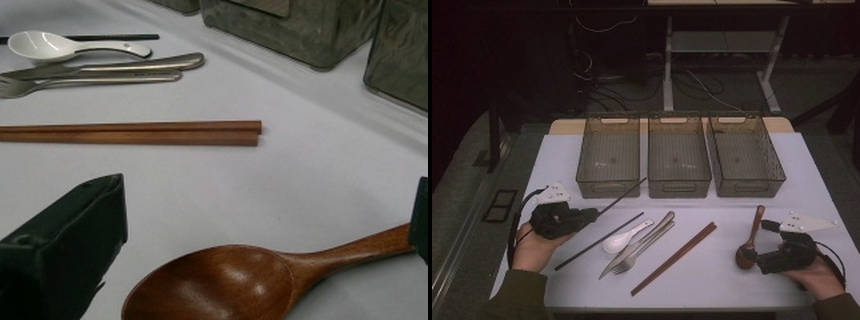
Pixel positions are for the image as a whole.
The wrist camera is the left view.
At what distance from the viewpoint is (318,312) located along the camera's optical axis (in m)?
0.113

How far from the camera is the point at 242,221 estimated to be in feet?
0.479

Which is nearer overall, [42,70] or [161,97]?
[161,97]

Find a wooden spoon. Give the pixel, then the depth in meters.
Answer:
[268, 276], 0.116 meters

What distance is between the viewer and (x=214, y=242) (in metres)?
0.142

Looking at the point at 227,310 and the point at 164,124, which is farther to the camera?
the point at 164,124

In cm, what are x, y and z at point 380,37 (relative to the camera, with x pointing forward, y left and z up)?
(16.8, -9.7, 7.2)

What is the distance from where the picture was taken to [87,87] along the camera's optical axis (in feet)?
0.839

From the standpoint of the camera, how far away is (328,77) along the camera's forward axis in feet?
0.684

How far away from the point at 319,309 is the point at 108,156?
0.148m

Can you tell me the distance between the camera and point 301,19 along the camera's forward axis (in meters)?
0.203

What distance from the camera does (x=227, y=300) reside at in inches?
4.51

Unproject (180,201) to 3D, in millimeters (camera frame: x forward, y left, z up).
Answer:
(161, 17, -22)

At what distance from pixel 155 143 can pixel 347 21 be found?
0.155 meters

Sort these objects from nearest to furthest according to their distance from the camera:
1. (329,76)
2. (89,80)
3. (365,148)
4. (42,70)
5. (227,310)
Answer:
(227,310), (365,148), (329,76), (89,80), (42,70)

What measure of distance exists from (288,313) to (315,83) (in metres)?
0.153

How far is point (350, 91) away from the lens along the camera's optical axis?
0.195 metres

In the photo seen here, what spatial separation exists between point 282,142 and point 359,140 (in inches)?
1.72
